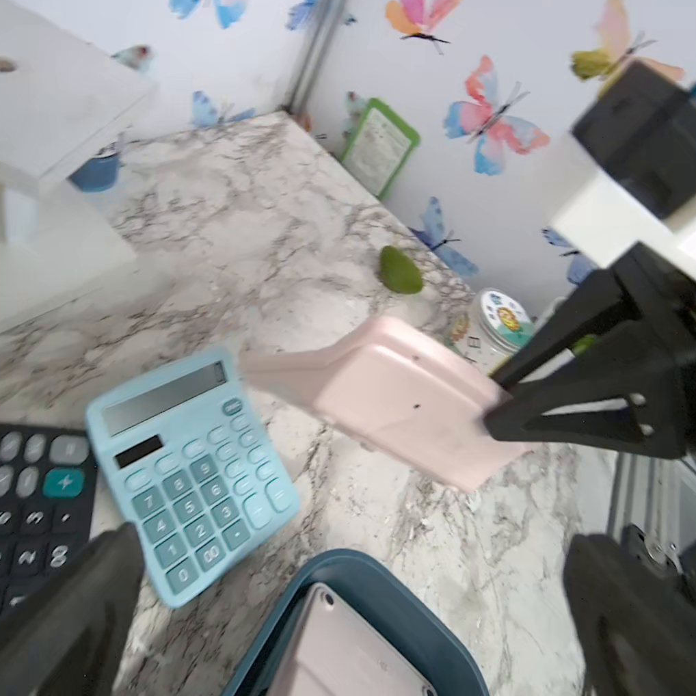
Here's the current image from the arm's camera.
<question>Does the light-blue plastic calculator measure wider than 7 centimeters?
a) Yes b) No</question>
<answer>a)</answer>
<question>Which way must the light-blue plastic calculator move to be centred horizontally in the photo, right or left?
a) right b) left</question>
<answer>a)</answer>
